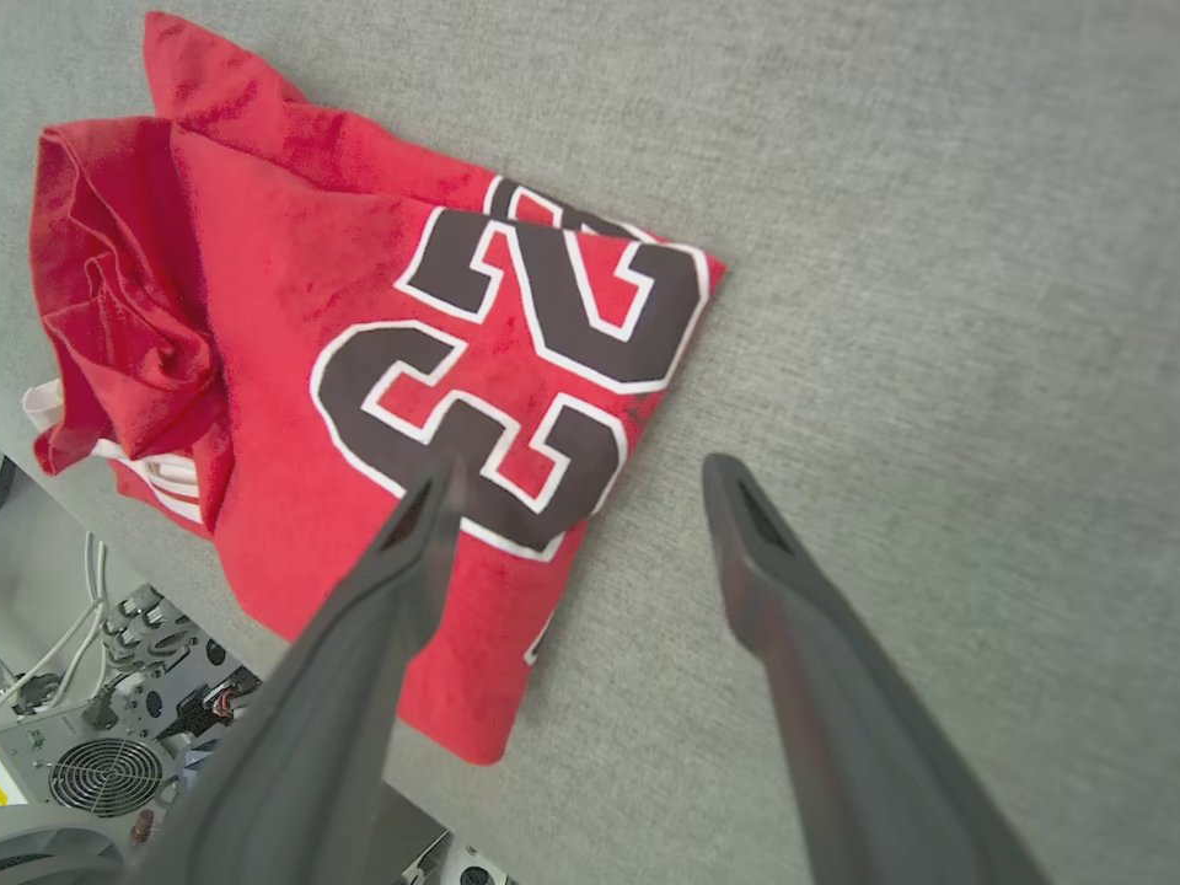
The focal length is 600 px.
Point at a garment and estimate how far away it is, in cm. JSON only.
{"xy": [346, 309], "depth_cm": 16.4}
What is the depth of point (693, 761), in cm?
15.9
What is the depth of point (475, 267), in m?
0.160
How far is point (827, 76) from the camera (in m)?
0.145
